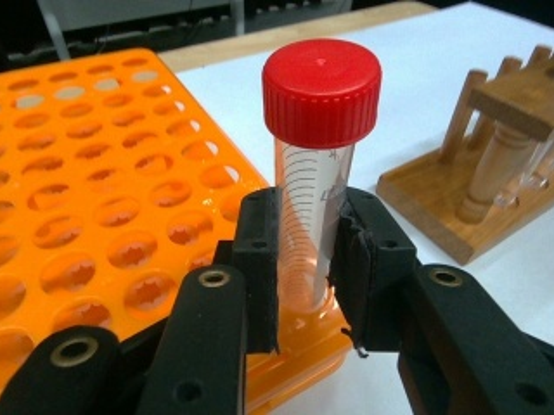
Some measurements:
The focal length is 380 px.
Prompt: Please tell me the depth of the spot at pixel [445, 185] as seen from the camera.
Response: ~218 millimeters

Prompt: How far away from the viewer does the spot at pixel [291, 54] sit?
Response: ~67 millimeters

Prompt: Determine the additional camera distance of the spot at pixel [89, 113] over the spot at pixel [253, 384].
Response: ~96 millimeters

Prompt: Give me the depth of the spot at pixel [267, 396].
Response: ~111 millimeters

